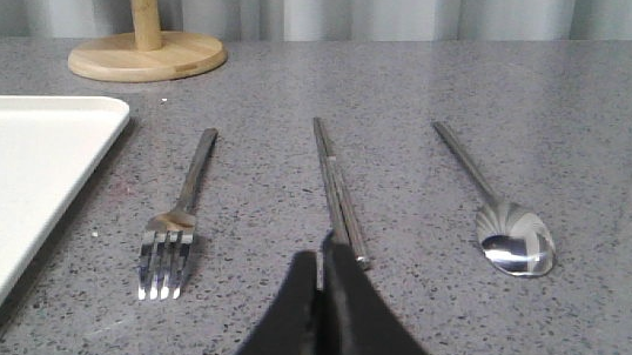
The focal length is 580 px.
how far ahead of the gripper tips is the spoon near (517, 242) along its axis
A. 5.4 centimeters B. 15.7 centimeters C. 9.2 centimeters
B. 15.7 centimeters

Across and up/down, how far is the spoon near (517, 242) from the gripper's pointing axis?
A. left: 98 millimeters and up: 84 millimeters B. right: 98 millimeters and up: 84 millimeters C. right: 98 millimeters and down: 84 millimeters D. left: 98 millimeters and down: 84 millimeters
C. right: 98 millimeters and down: 84 millimeters

